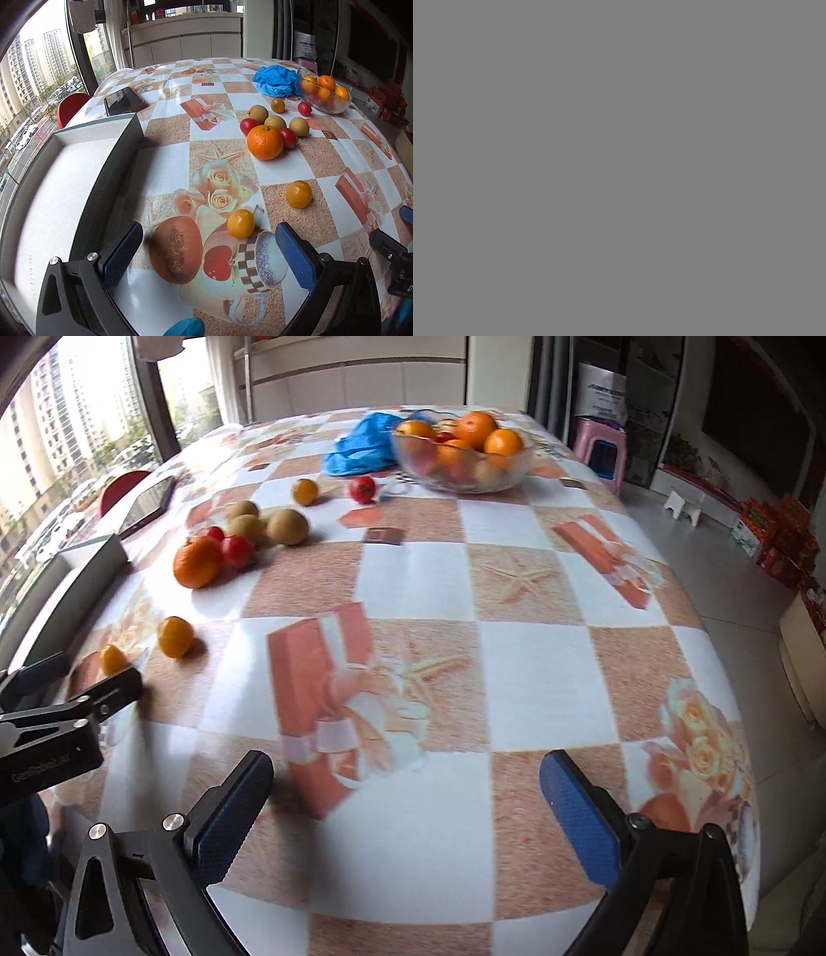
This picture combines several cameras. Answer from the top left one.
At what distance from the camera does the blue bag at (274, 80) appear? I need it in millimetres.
It's roughly 245 mm from the lens.

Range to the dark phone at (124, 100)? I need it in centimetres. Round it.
It's roughly 26 cm from the lens.

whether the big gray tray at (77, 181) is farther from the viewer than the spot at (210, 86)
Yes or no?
No

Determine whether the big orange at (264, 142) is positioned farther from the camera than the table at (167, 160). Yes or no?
No

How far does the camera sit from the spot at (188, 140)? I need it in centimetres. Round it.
Maybe 18 cm.

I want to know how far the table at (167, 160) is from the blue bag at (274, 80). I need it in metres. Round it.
Looks like 0.25 m.

